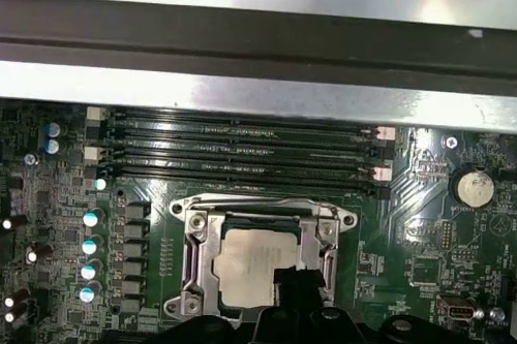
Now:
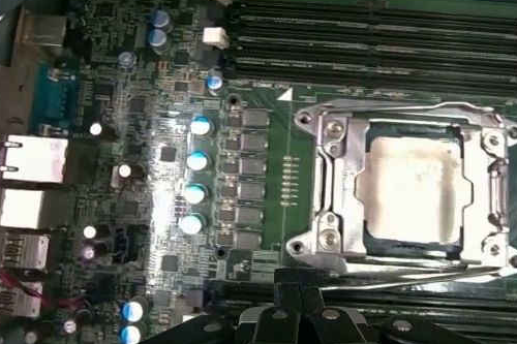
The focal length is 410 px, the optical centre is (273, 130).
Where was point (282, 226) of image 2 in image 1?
[161, 291]
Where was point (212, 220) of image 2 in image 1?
[107, 286]
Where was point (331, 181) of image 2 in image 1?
[195, 260]
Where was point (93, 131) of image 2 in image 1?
[5, 226]
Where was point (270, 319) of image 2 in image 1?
on the gripper
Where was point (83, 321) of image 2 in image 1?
out of view
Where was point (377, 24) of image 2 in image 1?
[237, 130]
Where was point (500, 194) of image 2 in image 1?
[329, 272]
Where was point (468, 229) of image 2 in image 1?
hidden
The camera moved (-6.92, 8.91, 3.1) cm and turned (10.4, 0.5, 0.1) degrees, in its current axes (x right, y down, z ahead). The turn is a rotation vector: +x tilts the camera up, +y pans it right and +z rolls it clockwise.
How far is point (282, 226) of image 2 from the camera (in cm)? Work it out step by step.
In image 1: (161, 291)
Lens distortion: small
Corrected for the turn = (161, 291) rotated by (-10.4, -0.5, -0.1) degrees = (147, 385)
Parallax in y = 385 − 226 = 159 px
Pixels from centre = 385 − 130 = 255 px
Depth = (focal length × move down − pixels from centre × move ahead) ÷ parallax = (410 × 8.91 − 255 × 3.1) ÷ 159 = (3653.1 − 790.5) ÷ 159 = 2862.6 ÷ 159 = 18.0 cm
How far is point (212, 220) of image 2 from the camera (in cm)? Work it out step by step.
In image 1: (107, 286)
Lens distortion: small
Corrected for the turn = (107, 286) rotated by (-10.4, -0.5, -0.1) degrees = (87, 380)
Parallax in y = 380 − 220 = 160 px
Pixels from centre = 380 − 130 = 250 px
Depth = (focal length × move down − pixels from centre × move ahead) ÷ parallax = (410 × 8.91 − 250 × 3.1) ÷ 160 = (3653.1 − 775) ÷ 160 = 2878.1 ÷ 160 = 18.0 cm
